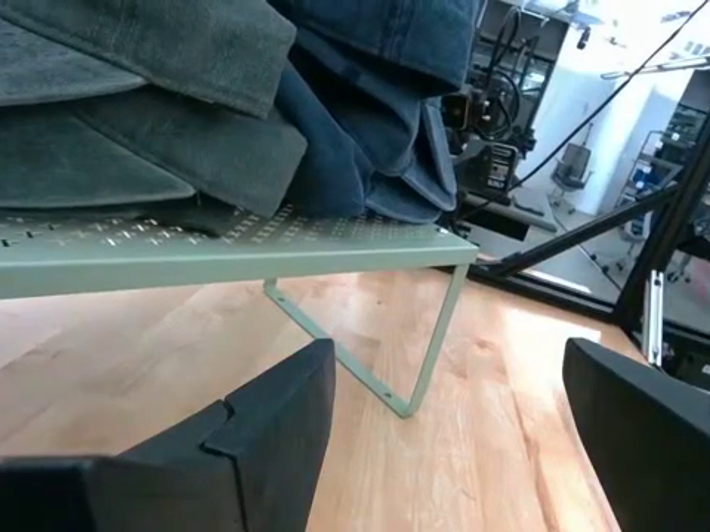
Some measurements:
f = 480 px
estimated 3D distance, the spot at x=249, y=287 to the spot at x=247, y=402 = 0.47 meters.
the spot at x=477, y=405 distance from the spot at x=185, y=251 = 0.32 meters.
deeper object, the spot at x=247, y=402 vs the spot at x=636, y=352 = The spot at x=636, y=352.
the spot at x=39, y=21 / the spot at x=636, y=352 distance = 0.74 meters.
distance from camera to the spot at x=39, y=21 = 0.18 meters.
